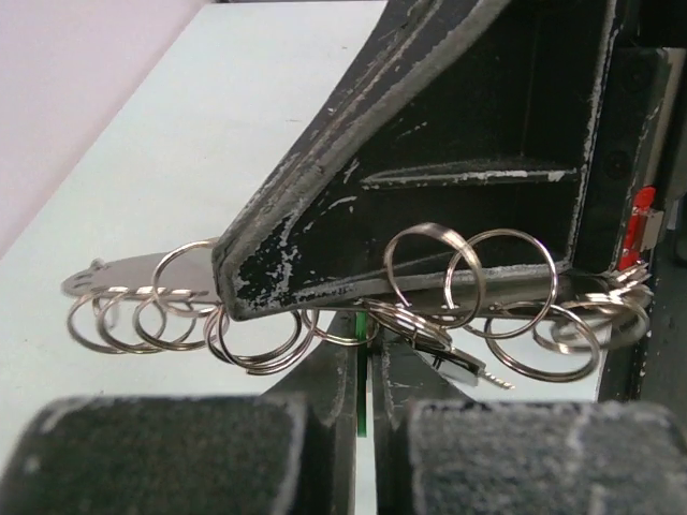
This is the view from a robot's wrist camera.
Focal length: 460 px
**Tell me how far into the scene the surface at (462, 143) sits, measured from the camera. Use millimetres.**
101 millimetres

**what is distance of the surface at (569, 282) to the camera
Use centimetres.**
11.0 centimetres

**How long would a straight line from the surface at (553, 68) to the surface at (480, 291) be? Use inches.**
2.0 inches

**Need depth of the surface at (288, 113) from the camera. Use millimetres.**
597 millimetres

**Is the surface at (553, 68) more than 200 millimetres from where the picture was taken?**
No

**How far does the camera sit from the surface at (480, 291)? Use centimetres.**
10.6 centimetres

